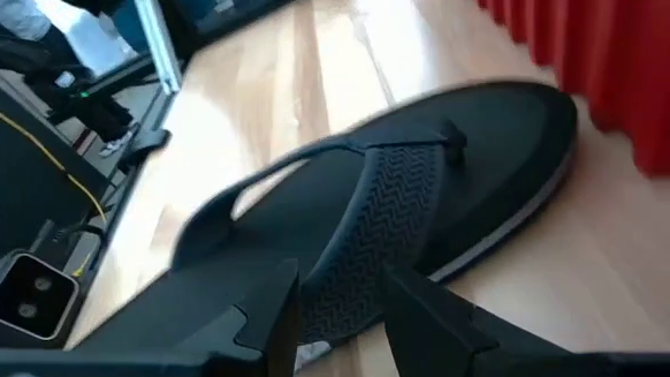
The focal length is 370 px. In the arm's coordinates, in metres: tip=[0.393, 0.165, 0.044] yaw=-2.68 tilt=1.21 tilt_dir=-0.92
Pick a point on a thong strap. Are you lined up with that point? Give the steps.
Thong strap: pixel (395, 197)
Going straight down, the gripper lands at: (363, 306)
Gap right in the picture ≈ 0.020 m
Gap up in the picture ≈ 0.027 m
Picture right, in the arm's axes = (cos(yaw), sin(yaw)) = (cos(-2.68), sin(-2.68)) = (-0.895, -0.445)
Picture up, in the arm's axes = (-sin(yaw), cos(yaw)) = (0.445, -0.895)
Move = gap right · picture right + gap up · picture up = 0.020 · (-0.895, -0.445) + 0.027 · (0.445, -0.895) = (-0.006, -0.033) m
Goal = tip + move = (0.393, 0.165) + (-0.006, -0.033) = (0.387, 0.132) m
Length of the move = √((-0.006)² + (-0.033)²) = 0.034 m
Lined up (within 0.02 m)? 0.034 ≥ 0.02, so no
